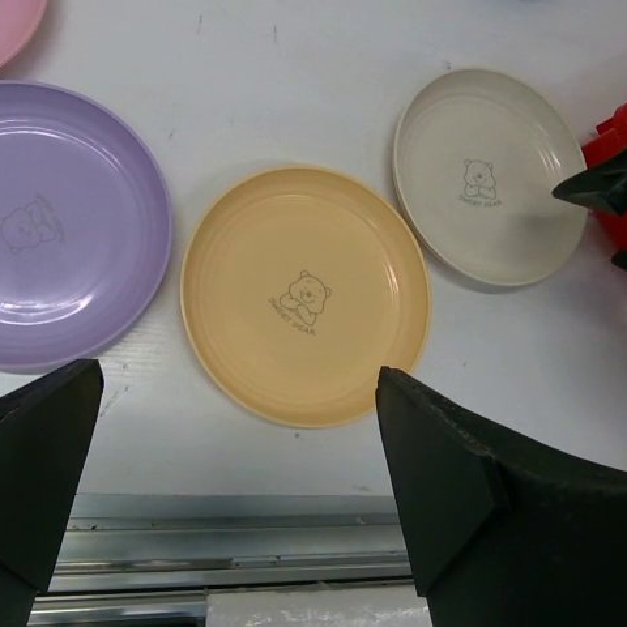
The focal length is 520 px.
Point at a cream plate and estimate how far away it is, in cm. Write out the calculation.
Pixel: (483, 146)
Endpoints: (413, 100), (569, 256)
Span in the image = sqrt((569 - 413)^2 + (256 - 100)^2) = 221 px
True span: about 19.8 cm
Depth = focal length * true span / span in the image = 520 * 19.8 / 221 = 46.6 cm
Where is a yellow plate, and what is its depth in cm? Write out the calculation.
Pixel: (306, 290)
Endpoints: (218, 384), (390, 207)
Span in the image = sqrt((390 - 218)^2 + (384 - 207)^2) = 247 px
True span: about 19.6 cm
Depth = focal length * true span / span in the image = 520 * 19.6 / 247 = 41.3 cm
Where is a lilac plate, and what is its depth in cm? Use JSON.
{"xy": [13, 208], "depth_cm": 35.6}
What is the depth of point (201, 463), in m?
0.371
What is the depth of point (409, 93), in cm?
45.6
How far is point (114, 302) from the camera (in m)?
0.362
